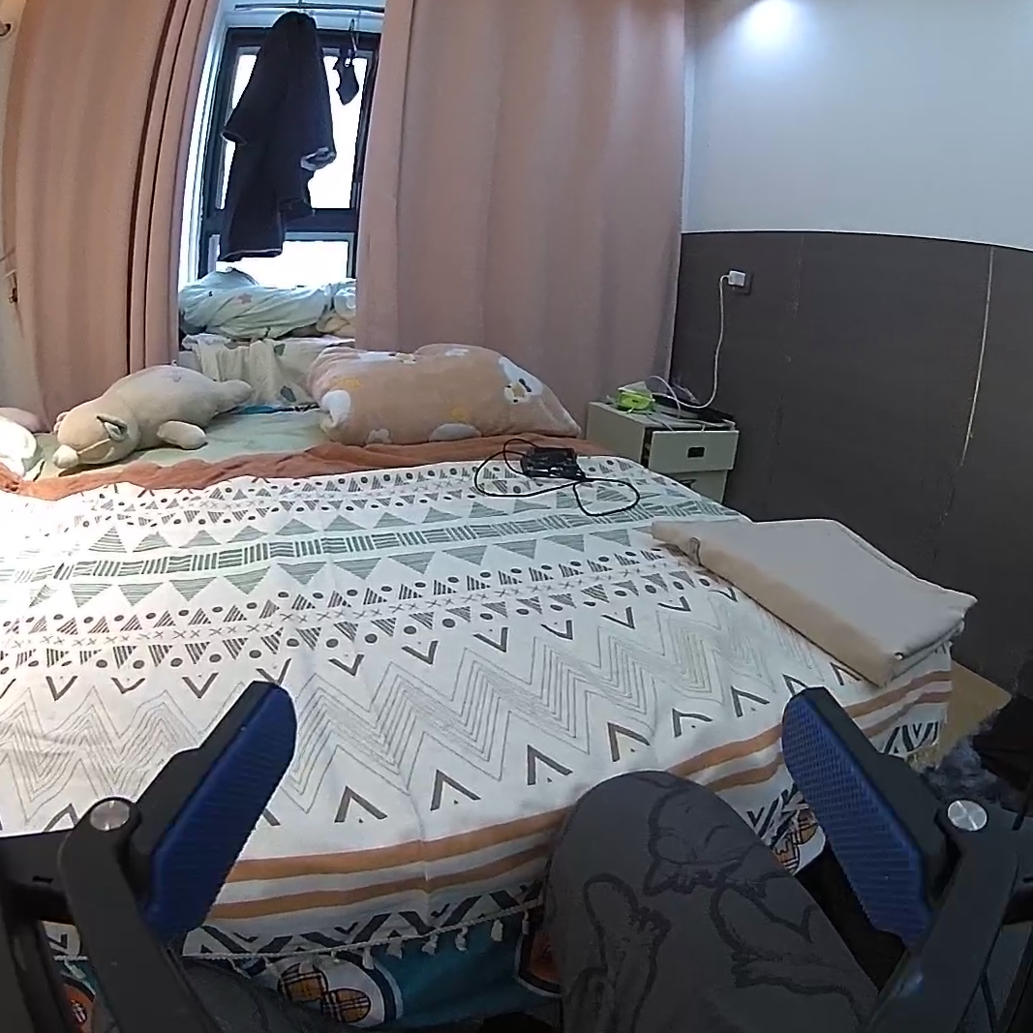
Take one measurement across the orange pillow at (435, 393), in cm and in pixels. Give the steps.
Real span ≈ 62.0 cm
Endpoints: (313, 398), (547, 389)
Span in the image = √((547 − 313)² + (398 − 389)²) = 234 px
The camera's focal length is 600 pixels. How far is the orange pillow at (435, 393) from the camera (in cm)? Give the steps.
Depth = focal length × real span ÷ span in the image = 600 × 62.0 ÷ 234 = 159.0 cm
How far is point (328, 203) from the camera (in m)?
2.410
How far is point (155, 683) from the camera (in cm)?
49.2
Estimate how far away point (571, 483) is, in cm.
118.2
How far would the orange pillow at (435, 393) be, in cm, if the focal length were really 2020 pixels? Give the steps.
Depth = focal length × real span ÷ span in the image = 2020 × 62.0 ÷ 234 = 535.2 cm
